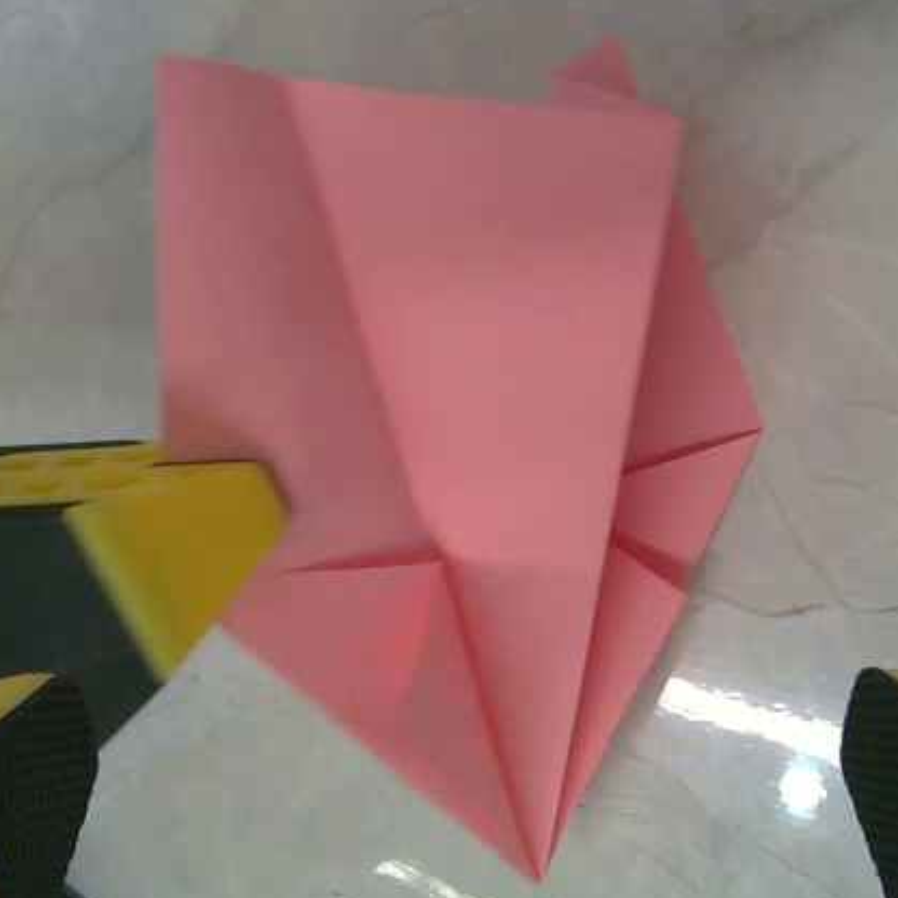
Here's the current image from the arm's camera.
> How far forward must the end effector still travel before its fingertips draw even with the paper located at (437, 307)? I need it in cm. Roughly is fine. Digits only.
9
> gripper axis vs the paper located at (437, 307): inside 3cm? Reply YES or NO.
YES.
